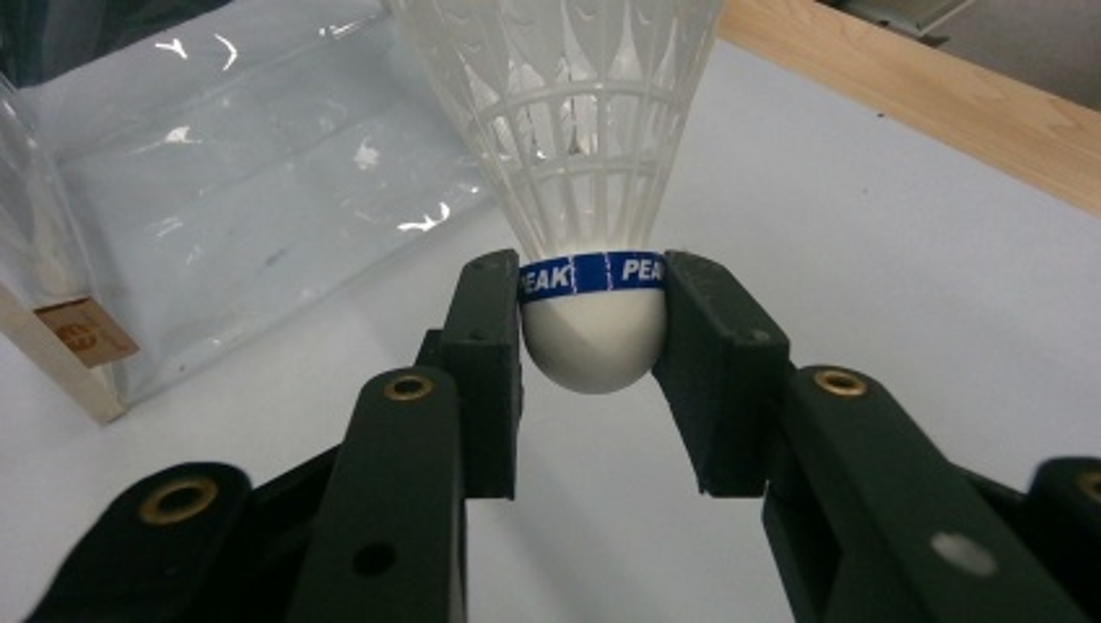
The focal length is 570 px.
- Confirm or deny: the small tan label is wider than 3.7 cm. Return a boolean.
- false
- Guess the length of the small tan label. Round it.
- I'd say 3 cm.
